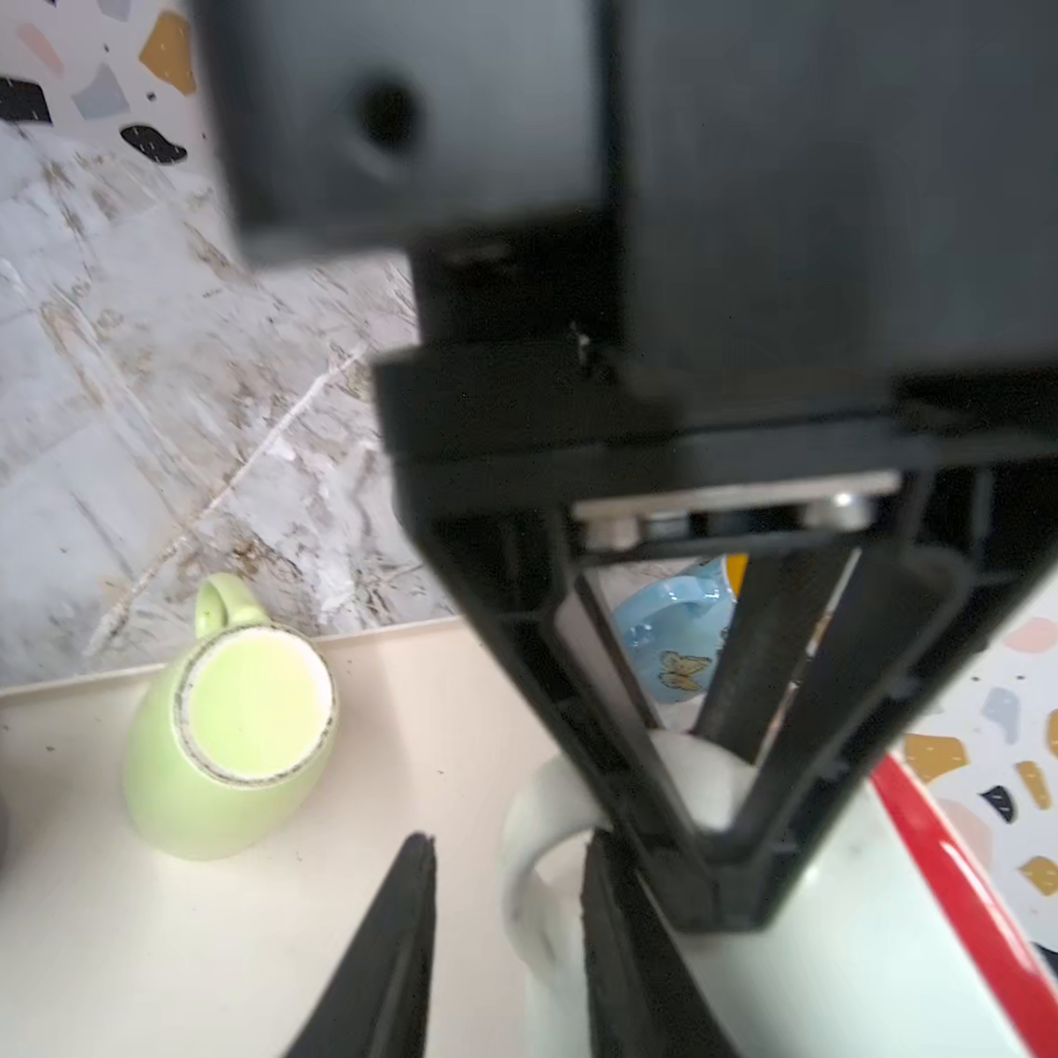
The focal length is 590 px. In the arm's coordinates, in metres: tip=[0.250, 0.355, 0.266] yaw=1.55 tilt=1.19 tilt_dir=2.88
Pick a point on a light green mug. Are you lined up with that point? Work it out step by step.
Light green mug: pixel (234, 729)
Spot straight below the gripper: (504, 862)
Offset right in the picture ≈ -0.029 m
Offset up in the picture ≈ 0.058 m
Picture right, in the arm's axes = (cos(yaw), sin(yaw)) = (cos(1.55), sin(1.55)) = (0.021, 1.000)
Picture up, in the arm's axes = (-sin(yaw), cos(yaw)) = (-1.000, 0.021)
Move = offset right × picture right + offset up × picture up = -0.029 × (0.021, 1.000) + 0.058 × (-1.000, 0.021) = (-0.059, -0.028) m
Goal = tip + move = (0.250, 0.355) + (-0.059, -0.028) = (0.191, 0.327) m
Distance to move = √((-0.059)² + (-0.028)²) = 0.065 m
Lined up (within 0.02 m)? 0.065 ≥ 0.02, so no
